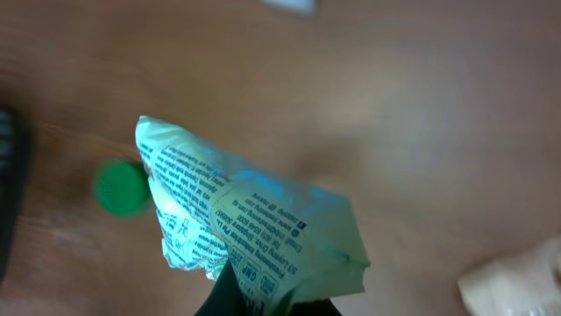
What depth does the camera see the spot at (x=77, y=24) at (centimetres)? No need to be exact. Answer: 46 centimetres
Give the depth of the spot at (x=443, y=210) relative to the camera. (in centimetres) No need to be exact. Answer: 32 centimetres
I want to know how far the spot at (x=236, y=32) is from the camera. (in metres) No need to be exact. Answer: 0.39 metres
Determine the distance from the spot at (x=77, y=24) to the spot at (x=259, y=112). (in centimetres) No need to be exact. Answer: 35 centimetres
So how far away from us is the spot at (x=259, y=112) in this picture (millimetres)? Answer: 375 millimetres
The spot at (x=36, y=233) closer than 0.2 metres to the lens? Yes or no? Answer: No
